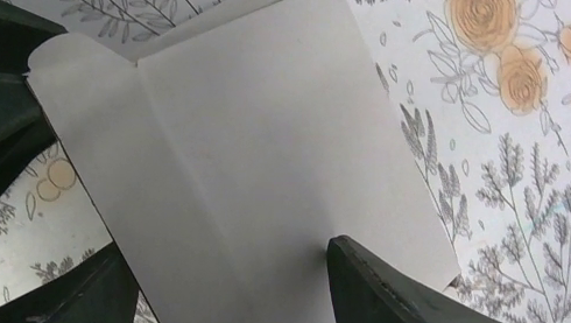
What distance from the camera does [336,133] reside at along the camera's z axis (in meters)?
0.159

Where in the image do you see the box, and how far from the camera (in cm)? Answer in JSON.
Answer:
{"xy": [246, 152], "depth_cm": 14.0}

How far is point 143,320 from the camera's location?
19.1cm

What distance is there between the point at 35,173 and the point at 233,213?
0.083 metres

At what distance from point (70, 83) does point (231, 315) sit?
0.073 metres

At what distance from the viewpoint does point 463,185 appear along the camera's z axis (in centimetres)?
24.5

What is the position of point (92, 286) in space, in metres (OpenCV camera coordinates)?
(-0.040, 0.026, 0.100)

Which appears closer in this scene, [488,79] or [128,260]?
[128,260]

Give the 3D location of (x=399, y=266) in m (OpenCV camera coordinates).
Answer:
(0.037, 0.035, 0.172)

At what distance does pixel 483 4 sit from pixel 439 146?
0.226ft

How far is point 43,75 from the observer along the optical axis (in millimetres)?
114

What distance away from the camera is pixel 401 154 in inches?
6.93

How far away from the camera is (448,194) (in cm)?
24.3

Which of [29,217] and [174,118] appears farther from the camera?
[29,217]

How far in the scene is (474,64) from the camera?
9.59 inches

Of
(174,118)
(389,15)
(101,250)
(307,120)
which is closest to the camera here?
(101,250)

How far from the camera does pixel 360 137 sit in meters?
0.165

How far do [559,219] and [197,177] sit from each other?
215mm
